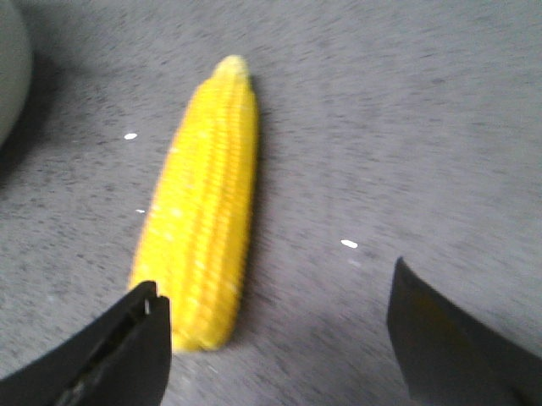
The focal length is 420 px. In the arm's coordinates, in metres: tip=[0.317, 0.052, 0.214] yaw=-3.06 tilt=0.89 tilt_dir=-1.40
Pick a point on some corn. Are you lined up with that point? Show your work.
Corn: pixel (195, 236)
Spot straight below the gripper: (305, 364)
Gap right in the picture ≈ -0.047 m
Gap up in the picture ≈ 0.052 m
Picture right, in the arm's axes = (cos(yaw), sin(yaw)) = (cos(-3.06), sin(-3.06)) = (-0.997, -0.082)
Picture up, in the arm's axes = (-sin(yaw), cos(yaw)) = (0.082, -0.997)
Move = gap right * picture right + gap up * picture up = -0.047 * (-0.997, -0.082) + 0.052 * (0.082, -0.997) = (0.051, -0.048) m
Target = tip + move = (0.317, 0.052) + (0.051, -0.048) = (0.368, 0.004) m
Length of the move = sqrt(0.051^2 + (-0.048)^2) = 0.070 m
Lined up (within 0.02 m)? 0.070 >= 0.02, so no
